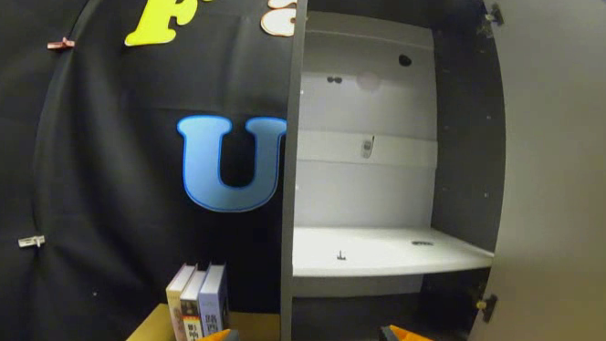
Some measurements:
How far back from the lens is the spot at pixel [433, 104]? 0.668 m
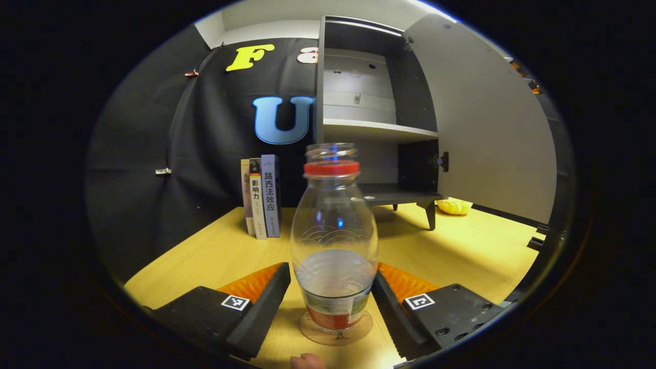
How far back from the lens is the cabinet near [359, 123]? 0.341 m
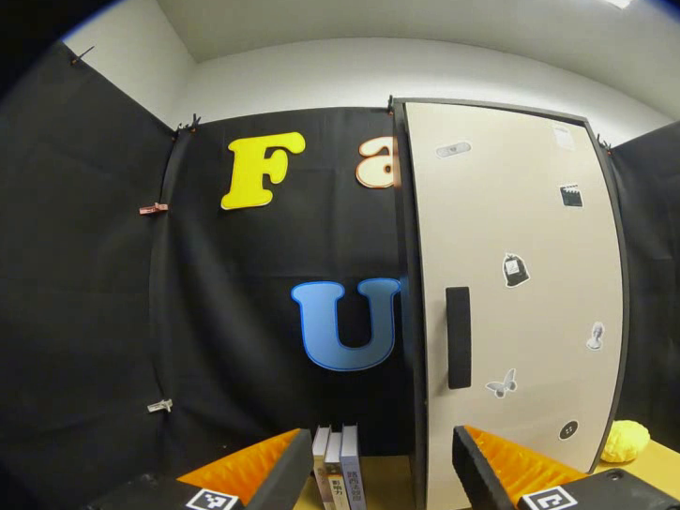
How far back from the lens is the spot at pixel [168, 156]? 0.974 m
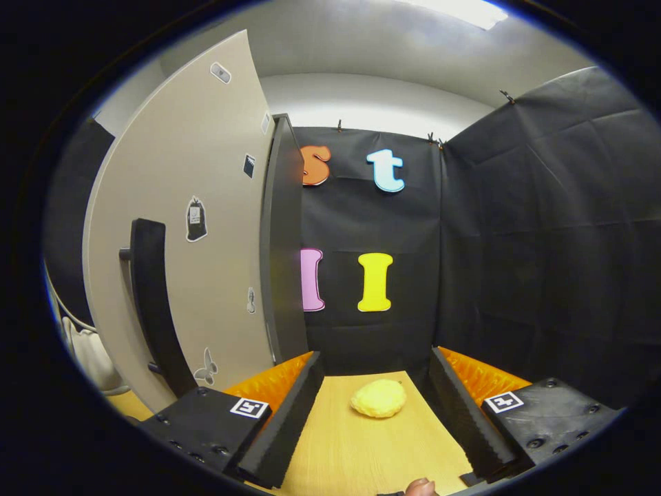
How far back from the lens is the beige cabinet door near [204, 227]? 0.228 m
